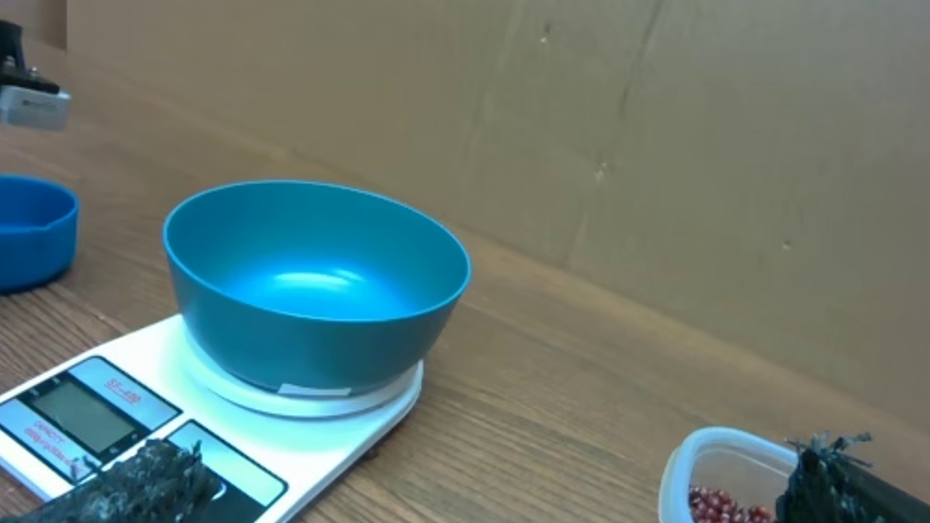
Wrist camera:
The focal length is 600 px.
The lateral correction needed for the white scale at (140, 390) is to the left.
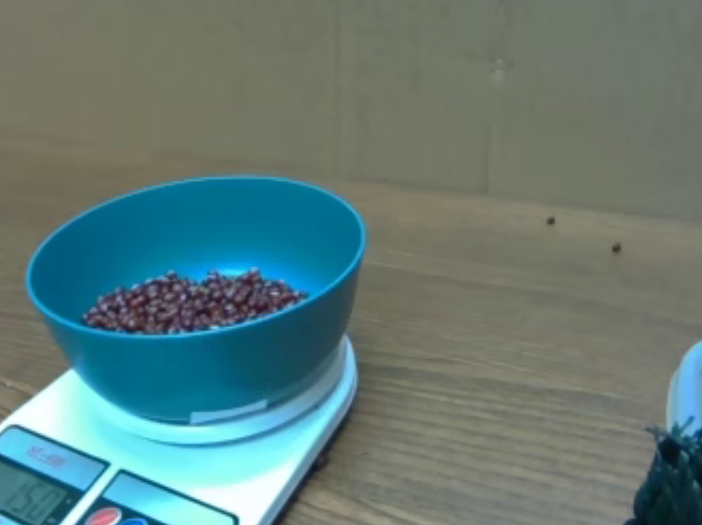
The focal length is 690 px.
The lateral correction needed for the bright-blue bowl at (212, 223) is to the left.
